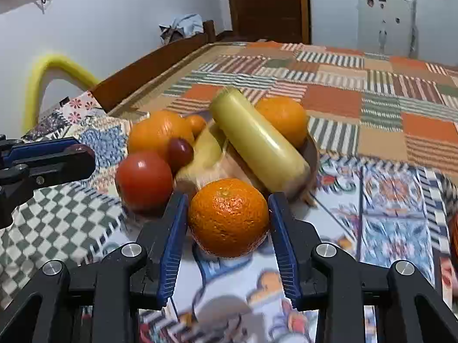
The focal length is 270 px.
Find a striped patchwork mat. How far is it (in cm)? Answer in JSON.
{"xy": [363, 104], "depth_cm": 71.0}
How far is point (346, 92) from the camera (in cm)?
78.2
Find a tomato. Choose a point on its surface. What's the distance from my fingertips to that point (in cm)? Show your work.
Where the fingertips would meet: pixel (227, 209), depth ≈ 12.9 cm
Tomato: pixel (144, 180), depth ≈ 19.4 cm
Forward = object depth − fingertip depth = 19.4 − 12.9 = 6.5 cm
Right of the fingertips ≈ -6.2 cm
Down from the fingertips ≈ -0.3 cm
Distance = √(forward² + right² + down²) = √(6.5² + (-6.2)² + (-0.3)²) = 9.0 cm
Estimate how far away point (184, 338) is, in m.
0.136
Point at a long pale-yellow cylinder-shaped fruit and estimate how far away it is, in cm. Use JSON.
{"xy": [259, 145], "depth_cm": 20.6}
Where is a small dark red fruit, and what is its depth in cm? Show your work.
Location: (180, 150)
Edges: (170, 140), (186, 164)
Apparent span = √((186 − 170)² + (164 − 140)²) = 29 px
True span ≈ 2.5 cm
Depth = focal length × true span ÷ apparent span = 270 × 2.5 ÷ 29 = 23.3 cm
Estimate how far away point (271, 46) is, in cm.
124.6
